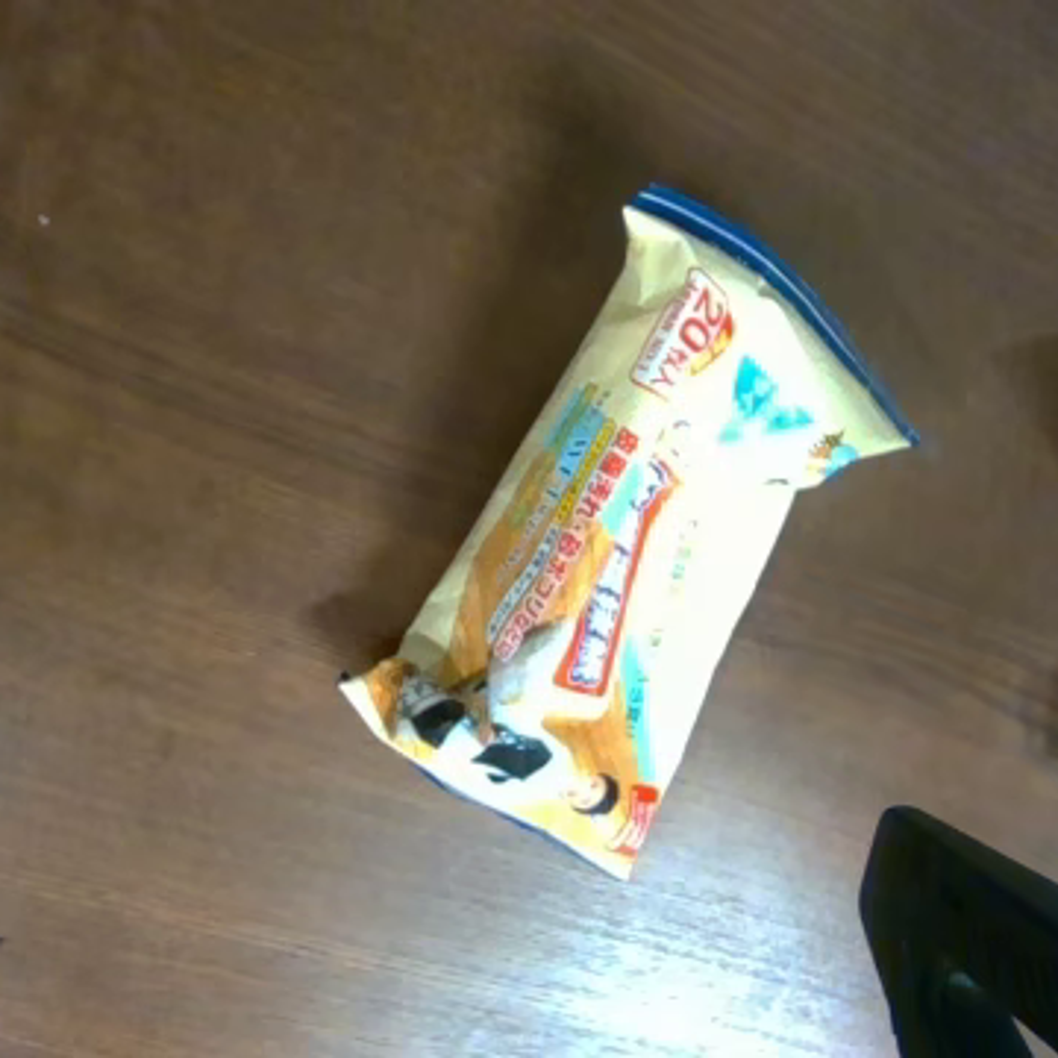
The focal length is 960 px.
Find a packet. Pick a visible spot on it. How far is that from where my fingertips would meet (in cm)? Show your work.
Where the fingertips would meet: pixel (396, 867), depth ≈ 9.5 cm
Packet: pixel (718, 401), depth ≈ 30.8 cm
Ahead = object depth - fingertip depth = 30.8 - 9.5 = 21.3 cm
Right of the fingertips ≈ 10.2 cm
Down from the fingertips ≈ -7.5 cm
Distance = √(ahead² + right² + down²) = √(21.3² + 10.2² + (-7.5)²) = 24.8 cm
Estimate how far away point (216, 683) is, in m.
0.337
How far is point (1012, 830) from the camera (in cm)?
40.3
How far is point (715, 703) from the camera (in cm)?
37.1
